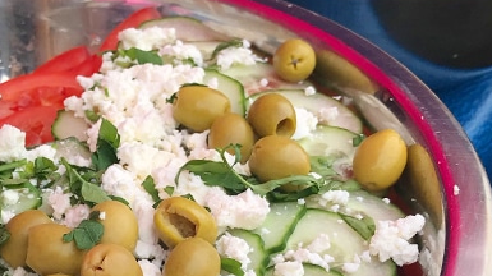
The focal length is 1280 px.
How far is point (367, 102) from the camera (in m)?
0.537
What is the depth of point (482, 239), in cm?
44.0
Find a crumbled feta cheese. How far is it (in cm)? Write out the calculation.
Pixel: (396, 239)
Edges: (372, 256), (423, 217)
Apparent span = √((423 − 372)² + (256 − 217)²) = 64 px
True span ≈ 2.3 cm
Depth = focal length × true span / apparent span = 1280 × 2.3 / 64 = 46.0 cm
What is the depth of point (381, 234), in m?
0.463
